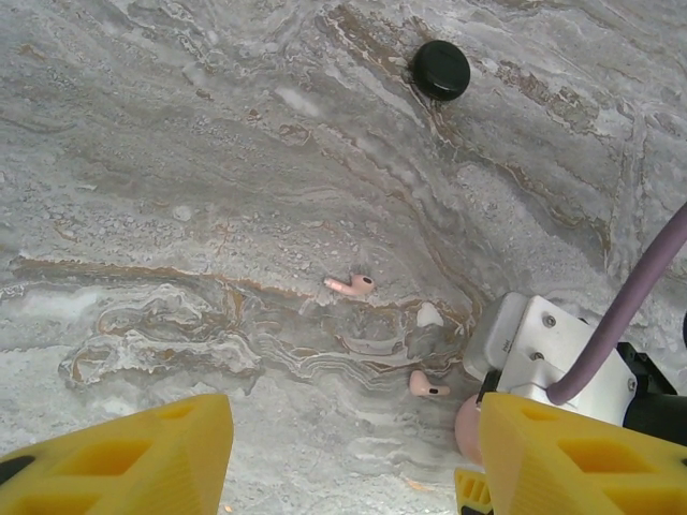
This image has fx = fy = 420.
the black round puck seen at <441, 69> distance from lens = 32.7 centimetres
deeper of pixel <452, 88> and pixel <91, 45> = Pixel <452, 88>
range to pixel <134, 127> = 25.7 centimetres
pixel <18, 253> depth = 22.4 centimetres
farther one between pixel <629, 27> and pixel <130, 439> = Pixel <629, 27>
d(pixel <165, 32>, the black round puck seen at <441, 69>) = 20.1 centimetres
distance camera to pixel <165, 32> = 27.5 centimetres
